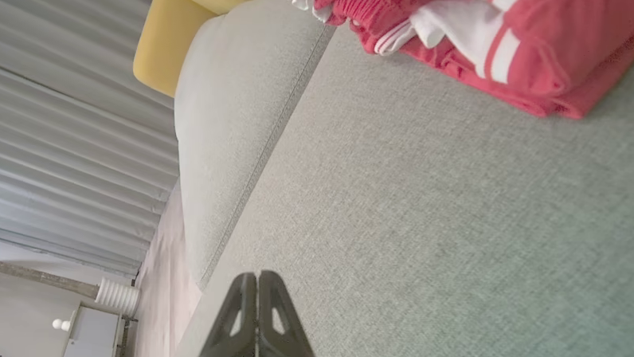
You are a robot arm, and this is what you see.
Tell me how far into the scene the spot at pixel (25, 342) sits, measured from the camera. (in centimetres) 247.6 cm
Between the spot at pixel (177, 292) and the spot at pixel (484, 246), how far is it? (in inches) 87.7 in
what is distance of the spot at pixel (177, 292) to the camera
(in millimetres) 2112 mm
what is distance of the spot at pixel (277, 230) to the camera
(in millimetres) 302 mm
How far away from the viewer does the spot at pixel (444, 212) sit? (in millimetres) 177 mm
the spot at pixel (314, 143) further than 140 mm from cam Yep
